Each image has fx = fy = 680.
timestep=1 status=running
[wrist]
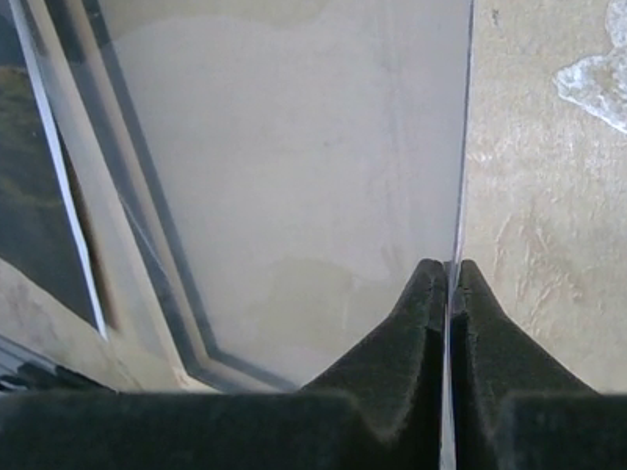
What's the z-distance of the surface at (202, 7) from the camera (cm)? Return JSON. {"value_cm": 27.6}
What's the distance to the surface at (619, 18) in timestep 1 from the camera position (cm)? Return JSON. {"value_cm": 16.0}
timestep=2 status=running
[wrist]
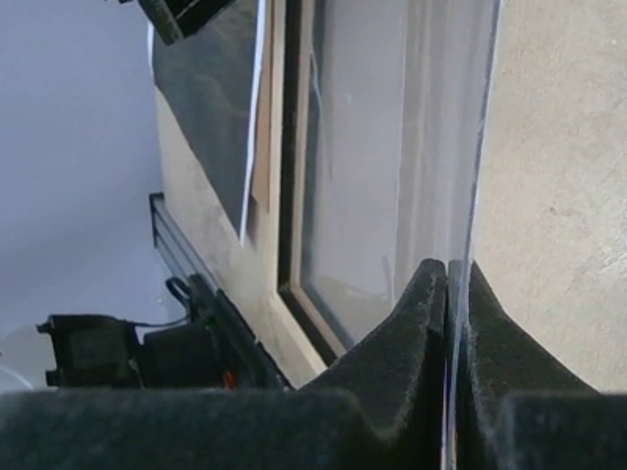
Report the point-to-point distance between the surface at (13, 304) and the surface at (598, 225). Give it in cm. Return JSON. {"value_cm": 78.7}
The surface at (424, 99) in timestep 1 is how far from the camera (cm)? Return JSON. {"value_cm": 21.9}
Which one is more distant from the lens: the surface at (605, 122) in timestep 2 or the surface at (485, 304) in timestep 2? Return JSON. {"value": "surface at (605, 122) in timestep 2"}
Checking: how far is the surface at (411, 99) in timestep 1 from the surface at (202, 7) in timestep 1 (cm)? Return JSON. {"value_cm": 10.2}
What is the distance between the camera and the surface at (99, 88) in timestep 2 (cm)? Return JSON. {"value_cm": 79.9}
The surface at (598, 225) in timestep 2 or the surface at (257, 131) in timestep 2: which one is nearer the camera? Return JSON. {"value": "surface at (598, 225) in timestep 2"}
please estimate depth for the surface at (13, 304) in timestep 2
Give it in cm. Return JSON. {"value_cm": 86.0}
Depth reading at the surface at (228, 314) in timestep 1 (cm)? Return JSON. {"value_cm": 38.8}
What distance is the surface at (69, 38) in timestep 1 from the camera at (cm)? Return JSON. {"value_cm": 36.0}
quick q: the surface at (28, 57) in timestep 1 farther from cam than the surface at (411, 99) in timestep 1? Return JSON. {"value": true}
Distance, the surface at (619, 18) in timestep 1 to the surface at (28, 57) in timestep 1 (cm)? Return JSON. {"value_cm": 33.3}
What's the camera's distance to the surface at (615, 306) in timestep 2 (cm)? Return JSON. {"value_cm": 19.9}
